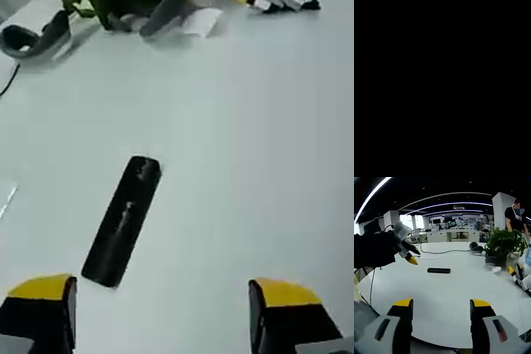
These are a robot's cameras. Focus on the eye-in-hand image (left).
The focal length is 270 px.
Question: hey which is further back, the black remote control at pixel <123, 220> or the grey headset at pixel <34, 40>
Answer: the grey headset

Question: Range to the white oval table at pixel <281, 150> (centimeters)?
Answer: 30.2 cm

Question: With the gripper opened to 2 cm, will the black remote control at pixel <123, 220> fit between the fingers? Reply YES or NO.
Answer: NO

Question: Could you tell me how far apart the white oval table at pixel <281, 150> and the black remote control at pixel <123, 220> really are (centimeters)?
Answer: 19.7 cm

